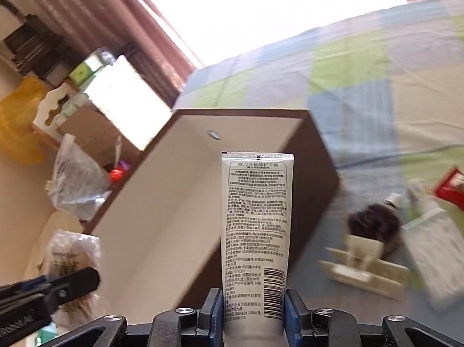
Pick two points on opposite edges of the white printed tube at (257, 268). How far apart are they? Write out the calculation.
Physical span ≈ 2.7 cm
Edge pixels: (221, 268), (287, 269)
Apparent span = √((287 − 221)² + (269 − 268)²) = 66 px
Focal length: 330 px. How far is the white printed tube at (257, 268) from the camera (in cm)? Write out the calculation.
Distance = focal length × physical span / apparent span = 330 × 2.7 / 66 = 13.5 cm
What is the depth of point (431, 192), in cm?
30.5
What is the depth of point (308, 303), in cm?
33.4
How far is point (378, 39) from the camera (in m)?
0.53
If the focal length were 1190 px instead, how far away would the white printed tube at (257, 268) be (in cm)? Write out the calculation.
Distance = focal length × physical span / apparent span = 1190 × 2.7 / 66 = 48.7 cm
